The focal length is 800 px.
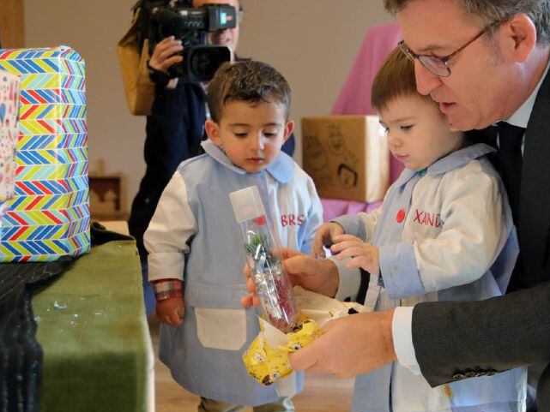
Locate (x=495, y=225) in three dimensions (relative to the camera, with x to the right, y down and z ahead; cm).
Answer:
(30, 3, 109)

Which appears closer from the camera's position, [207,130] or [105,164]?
[207,130]

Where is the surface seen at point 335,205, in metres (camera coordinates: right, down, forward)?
(0.18, 0.00, 2.35)

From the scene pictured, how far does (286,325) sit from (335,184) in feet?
4.55

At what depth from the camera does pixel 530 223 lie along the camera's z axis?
41.4 inches

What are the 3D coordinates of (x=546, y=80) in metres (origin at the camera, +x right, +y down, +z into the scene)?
(0.36, -0.17, 1.04)

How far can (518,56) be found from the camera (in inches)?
40.0

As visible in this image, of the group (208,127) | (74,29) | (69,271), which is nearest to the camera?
(69,271)

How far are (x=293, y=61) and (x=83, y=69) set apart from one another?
315cm

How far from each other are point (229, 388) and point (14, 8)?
325 cm

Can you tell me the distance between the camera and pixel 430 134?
116 cm

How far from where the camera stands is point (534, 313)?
94 centimetres

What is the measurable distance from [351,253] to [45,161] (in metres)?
0.45

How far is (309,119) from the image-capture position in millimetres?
2442

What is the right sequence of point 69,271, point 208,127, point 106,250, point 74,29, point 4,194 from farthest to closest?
point 74,29 > point 208,127 > point 106,250 > point 69,271 > point 4,194

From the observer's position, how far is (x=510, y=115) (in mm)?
1088

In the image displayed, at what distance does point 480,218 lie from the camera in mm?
1069

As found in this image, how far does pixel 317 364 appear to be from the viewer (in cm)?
99

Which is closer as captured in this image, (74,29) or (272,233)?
(272,233)

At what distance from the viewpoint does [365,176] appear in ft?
7.41

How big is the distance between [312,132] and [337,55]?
1.92 meters

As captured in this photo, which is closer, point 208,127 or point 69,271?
point 69,271

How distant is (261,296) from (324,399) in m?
1.01
